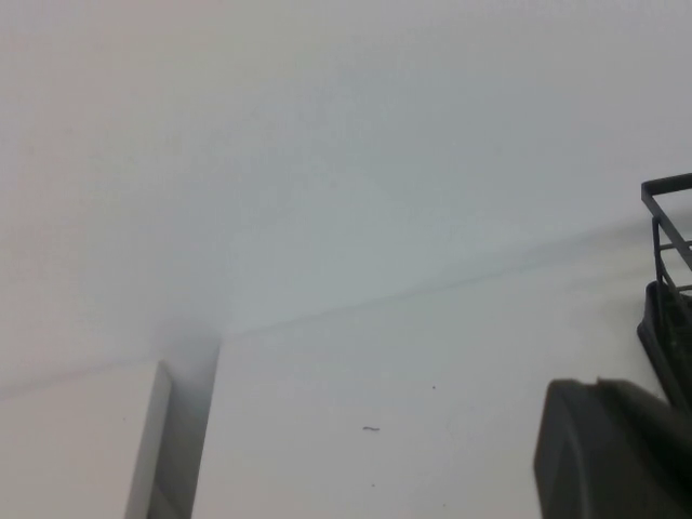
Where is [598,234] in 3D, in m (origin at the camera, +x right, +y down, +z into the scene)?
(0.237, -0.032, 0.606)

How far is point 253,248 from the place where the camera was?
58.9 cm

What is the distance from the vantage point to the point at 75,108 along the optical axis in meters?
0.51

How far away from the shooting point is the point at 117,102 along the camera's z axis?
50.8 cm

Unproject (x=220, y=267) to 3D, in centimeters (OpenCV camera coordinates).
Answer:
(-11.2, -0.1, 59.9)

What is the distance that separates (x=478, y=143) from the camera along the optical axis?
551 mm

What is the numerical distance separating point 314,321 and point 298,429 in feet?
0.44

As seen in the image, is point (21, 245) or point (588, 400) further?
point (21, 245)

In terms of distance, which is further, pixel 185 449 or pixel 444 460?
pixel 185 449

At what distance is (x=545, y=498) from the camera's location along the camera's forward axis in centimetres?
10.8

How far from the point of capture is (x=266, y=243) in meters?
0.59

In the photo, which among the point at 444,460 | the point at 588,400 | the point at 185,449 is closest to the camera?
the point at 588,400

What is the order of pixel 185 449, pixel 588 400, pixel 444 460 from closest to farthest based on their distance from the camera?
pixel 588 400 → pixel 444 460 → pixel 185 449

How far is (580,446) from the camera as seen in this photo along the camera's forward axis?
0.290 feet

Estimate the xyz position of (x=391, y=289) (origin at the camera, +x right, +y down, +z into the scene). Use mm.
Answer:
(48, 20, 626)

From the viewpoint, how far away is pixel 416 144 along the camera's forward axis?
21.51 inches

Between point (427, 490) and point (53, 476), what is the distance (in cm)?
32.3

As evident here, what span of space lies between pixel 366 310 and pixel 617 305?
22.1 centimetres

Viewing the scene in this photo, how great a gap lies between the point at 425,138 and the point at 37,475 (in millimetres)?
438

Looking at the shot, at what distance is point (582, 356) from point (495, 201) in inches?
6.16

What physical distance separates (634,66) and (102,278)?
1.598 feet

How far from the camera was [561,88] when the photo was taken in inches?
20.83
